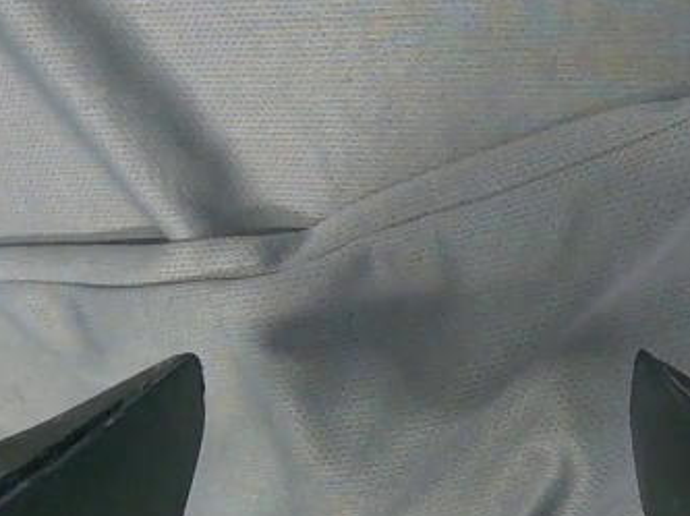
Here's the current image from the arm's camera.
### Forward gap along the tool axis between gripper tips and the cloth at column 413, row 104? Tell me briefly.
It's 4.7 centimeters.

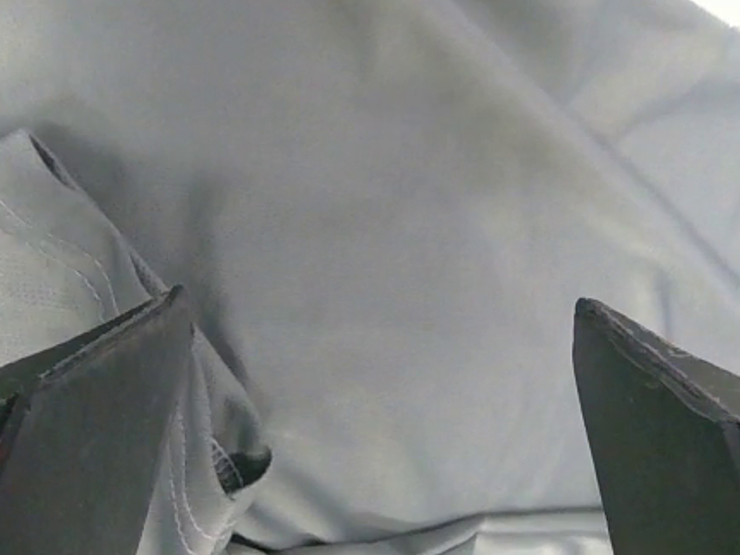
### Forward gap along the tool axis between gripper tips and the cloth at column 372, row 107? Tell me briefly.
It's 6.6 centimeters.

